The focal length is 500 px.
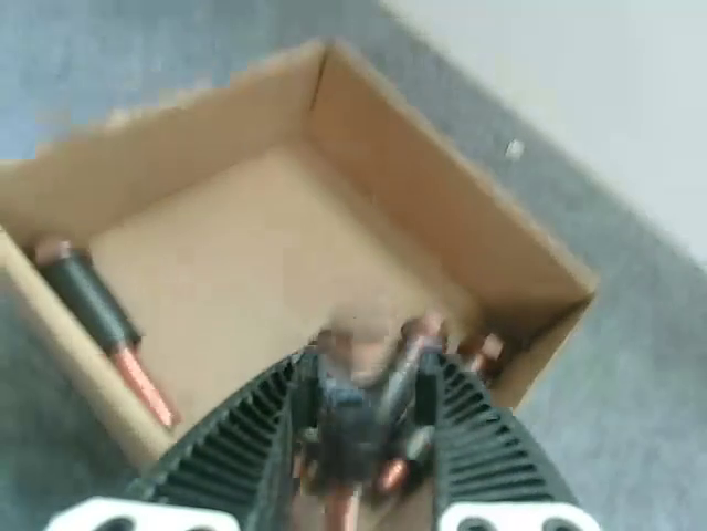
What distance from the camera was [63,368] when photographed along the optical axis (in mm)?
158

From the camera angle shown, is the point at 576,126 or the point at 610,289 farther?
the point at 576,126

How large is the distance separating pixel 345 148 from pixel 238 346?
10.4 cm

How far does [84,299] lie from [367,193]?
127 millimetres

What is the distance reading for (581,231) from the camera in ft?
0.93

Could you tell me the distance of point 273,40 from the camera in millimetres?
285

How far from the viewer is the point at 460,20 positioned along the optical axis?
12.93 inches

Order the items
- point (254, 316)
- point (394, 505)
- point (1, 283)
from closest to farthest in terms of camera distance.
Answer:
point (1, 283)
point (394, 505)
point (254, 316)

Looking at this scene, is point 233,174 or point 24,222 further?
point 233,174

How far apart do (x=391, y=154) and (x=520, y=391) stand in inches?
4.32

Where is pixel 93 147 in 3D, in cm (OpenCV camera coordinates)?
(-8.6, -3.7, 15.7)

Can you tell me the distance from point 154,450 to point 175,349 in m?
0.06

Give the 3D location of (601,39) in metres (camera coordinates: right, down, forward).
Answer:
(0.135, -0.129, 0.286)

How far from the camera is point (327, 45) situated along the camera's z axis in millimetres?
210

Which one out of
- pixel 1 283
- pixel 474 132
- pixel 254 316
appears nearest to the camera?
pixel 1 283

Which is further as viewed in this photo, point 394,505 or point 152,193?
point 152,193

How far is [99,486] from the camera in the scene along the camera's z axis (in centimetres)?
15.0

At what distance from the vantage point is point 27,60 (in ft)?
0.73

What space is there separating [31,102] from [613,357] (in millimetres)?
288

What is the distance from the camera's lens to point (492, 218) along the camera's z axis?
0.20 meters

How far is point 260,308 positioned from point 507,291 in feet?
0.33

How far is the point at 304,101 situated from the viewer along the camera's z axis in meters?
0.23

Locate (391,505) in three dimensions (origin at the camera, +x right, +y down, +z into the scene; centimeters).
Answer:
(0.9, 8.2, 17.1)
